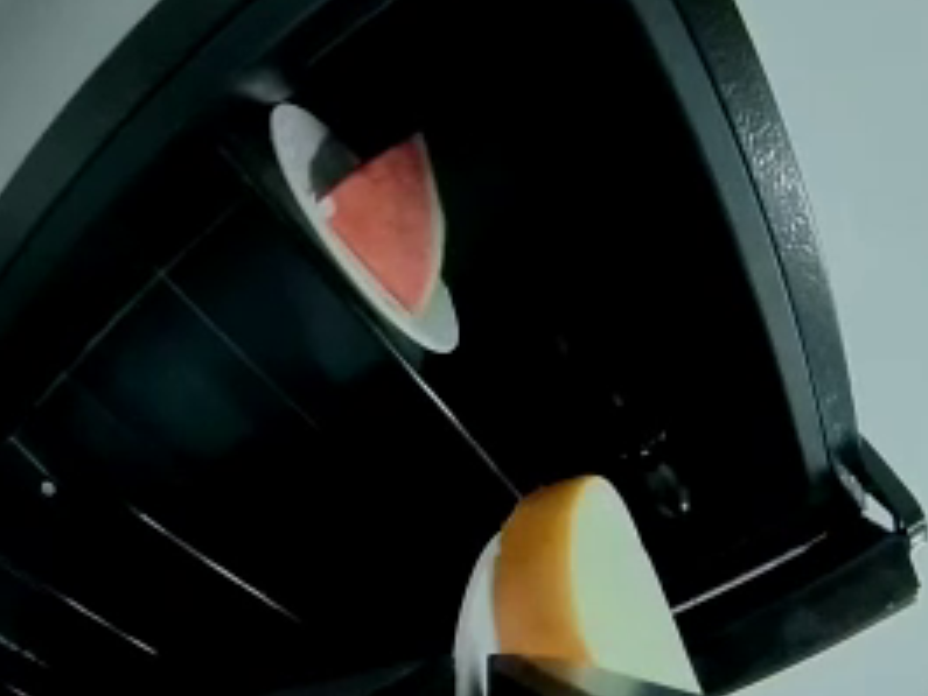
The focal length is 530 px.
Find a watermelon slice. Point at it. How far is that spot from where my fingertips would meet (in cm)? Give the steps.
Where the fingertips would meet: at (503, 649), depth ≈ 11.0 cm
Watermelon slice: at (383, 215), depth ≈ 24.8 cm
Ahead = object depth - fingertip depth = 24.8 - 11.0 = 13.8 cm
Right of the fingertips ≈ -4.9 cm
Down from the fingertips ≈ -14.7 cm
Distance = sqrt(ahead^2 + right^2 + down^2) = sqrt(13.8^2 + (-4.9)^2 + (-14.7)^2) = 20.7 cm
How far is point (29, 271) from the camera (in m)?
0.17
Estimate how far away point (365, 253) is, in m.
0.25
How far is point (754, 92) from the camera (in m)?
0.15
